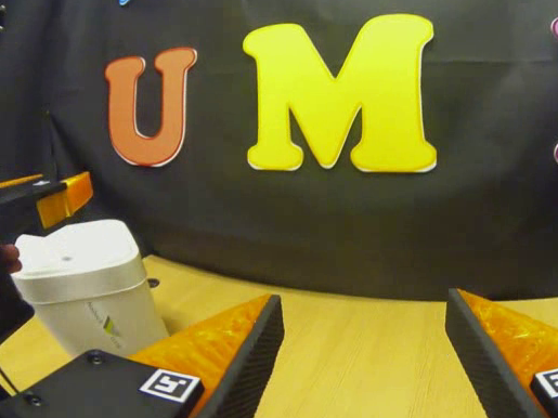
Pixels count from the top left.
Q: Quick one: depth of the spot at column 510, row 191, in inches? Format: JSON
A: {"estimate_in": 19.5}
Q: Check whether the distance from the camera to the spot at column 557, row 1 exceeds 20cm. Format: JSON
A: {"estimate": true}
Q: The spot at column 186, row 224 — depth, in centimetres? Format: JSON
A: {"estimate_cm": 81.3}
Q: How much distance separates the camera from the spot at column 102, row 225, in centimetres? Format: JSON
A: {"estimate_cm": 55.2}
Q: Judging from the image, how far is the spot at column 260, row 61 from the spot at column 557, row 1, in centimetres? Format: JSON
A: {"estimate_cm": 57.6}
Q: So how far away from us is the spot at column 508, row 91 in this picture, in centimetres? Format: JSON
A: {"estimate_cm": 43.7}
